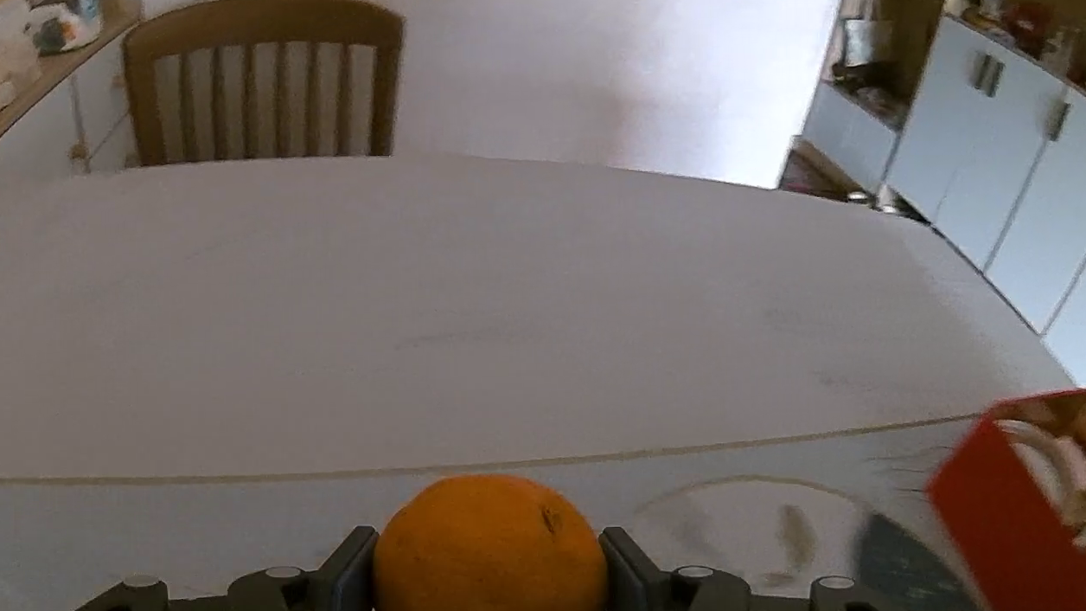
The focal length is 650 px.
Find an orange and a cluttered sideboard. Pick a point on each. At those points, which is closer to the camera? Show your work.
Orange: pixel (488, 584), depth ≈ 11.8 cm
Cluttered sideboard: pixel (1002, 92), depth ≈ 153.6 cm
Compare the depths: 11.8 < 153.6
Closer: orange
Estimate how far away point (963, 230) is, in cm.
186.1
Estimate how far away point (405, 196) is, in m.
0.446
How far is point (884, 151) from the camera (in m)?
2.208
